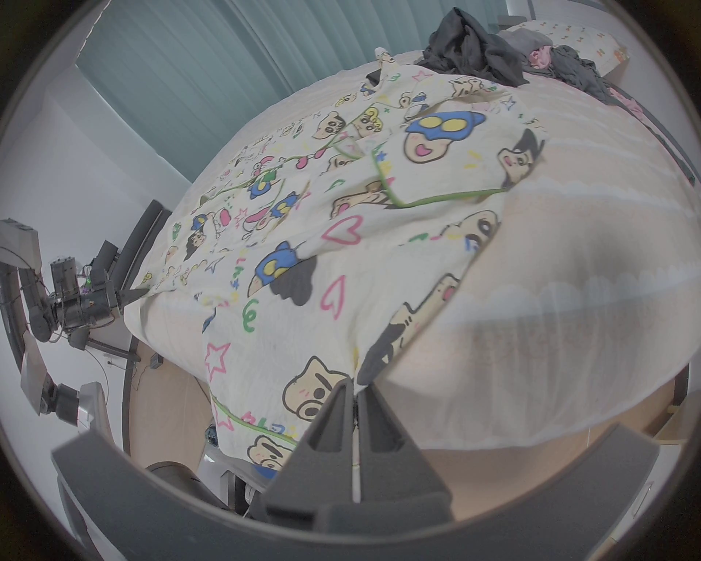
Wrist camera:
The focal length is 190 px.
Compare point (394,280) with point (188,390): which one is closer to the camera? -> Point (394,280).
quick q: point (409,348) under 3.2 cm from the cam? -> No.
Along the viewing direction, how far away is point (268,212) in centimetres? -> 17.6 cm.
Say which is more distant from the camera: point (290,179) or point (308,375). -> Point (290,179).
How much distance lies between point (409,348) and point (394,280), point to point in centimetres? -> 3.3 cm.
